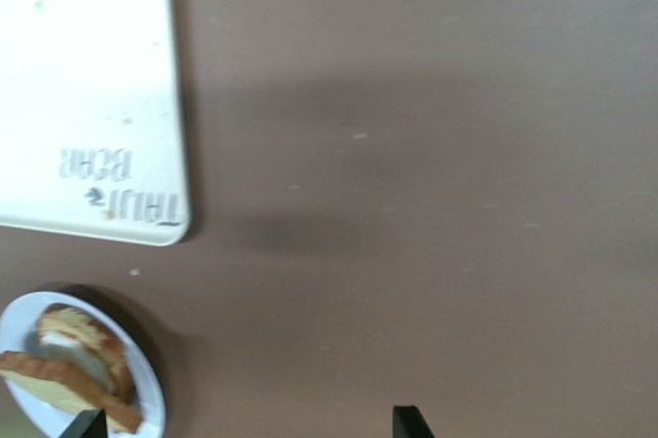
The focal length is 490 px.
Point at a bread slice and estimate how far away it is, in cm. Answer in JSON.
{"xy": [60, 383], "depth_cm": 43.8}
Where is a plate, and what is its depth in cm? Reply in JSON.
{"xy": [15, 336], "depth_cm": 54.0}
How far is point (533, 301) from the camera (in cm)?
35.3
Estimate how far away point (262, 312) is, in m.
0.44
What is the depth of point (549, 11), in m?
0.29
